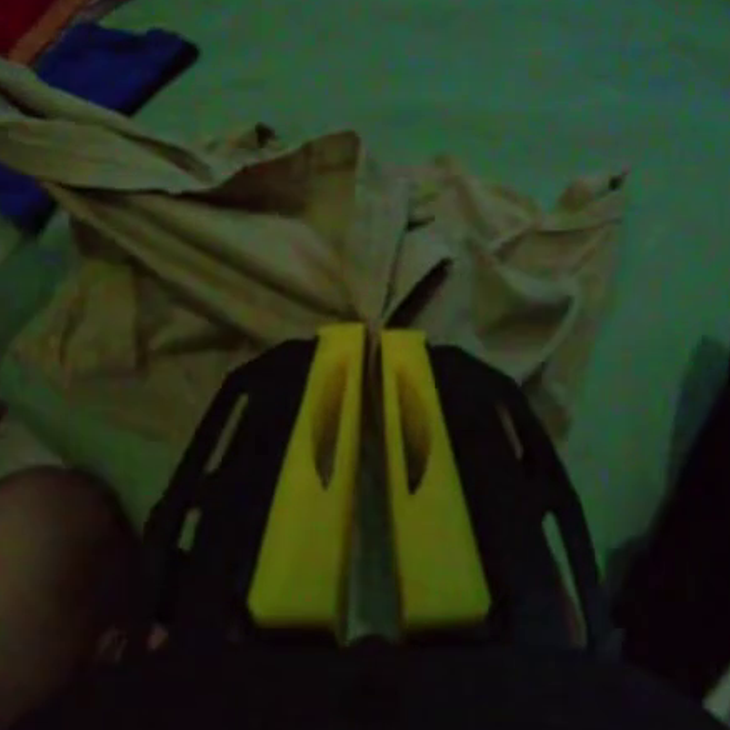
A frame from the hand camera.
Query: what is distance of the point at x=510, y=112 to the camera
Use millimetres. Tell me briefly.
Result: The depth of the point at x=510, y=112 is 579 mm.
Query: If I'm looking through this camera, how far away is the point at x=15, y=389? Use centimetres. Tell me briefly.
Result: The depth of the point at x=15, y=389 is 47.6 cm.
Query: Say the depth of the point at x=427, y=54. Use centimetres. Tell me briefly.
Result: The point at x=427, y=54 lies at roughly 64.0 cm from the camera.
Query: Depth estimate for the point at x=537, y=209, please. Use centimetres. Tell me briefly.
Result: Seen from the camera, the point at x=537, y=209 lies at a depth of 50.1 cm.
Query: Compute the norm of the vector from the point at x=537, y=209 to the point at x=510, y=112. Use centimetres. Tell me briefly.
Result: The 3D distance between the point at x=537, y=209 and the point at x=510, y=112 comes to 19.0 cm.
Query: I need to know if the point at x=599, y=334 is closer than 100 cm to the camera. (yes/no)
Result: Yes.
